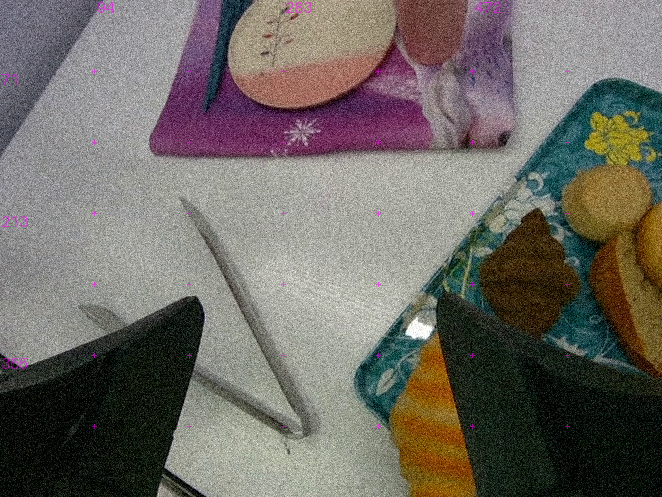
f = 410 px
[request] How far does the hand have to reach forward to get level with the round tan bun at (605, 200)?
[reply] 15 centimeters.
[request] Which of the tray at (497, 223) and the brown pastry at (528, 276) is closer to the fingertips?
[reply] The brown pastry.
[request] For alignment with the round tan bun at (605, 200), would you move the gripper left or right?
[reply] Right.
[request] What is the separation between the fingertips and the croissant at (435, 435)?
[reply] 18 centimeters.
